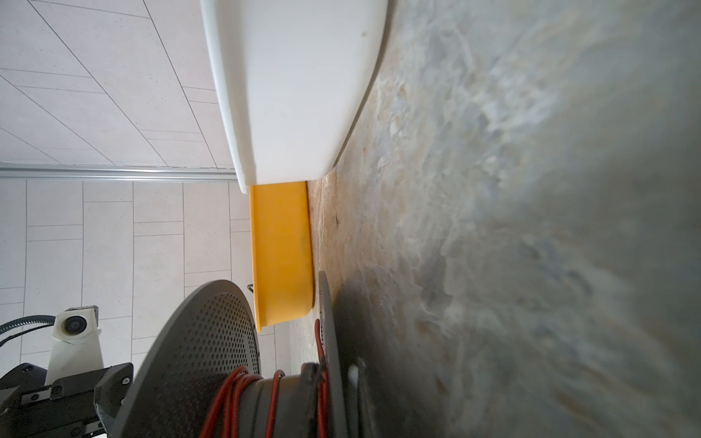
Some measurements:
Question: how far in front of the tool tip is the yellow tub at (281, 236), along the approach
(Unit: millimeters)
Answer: It's 182 millimeters.

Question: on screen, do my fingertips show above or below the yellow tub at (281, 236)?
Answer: The fingertips appear below the yellow tub at (281, 236) in the image.

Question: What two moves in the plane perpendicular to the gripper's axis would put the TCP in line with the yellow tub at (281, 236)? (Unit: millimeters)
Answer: Move the gripper 59 millimeters left and 35 millimeters down.

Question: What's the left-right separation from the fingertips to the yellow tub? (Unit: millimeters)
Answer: Roughly 59 millimeters left for the yellow tub.

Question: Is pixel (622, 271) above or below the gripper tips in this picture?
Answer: Pixel (622, 271) appears above the gripper tips in the picture.

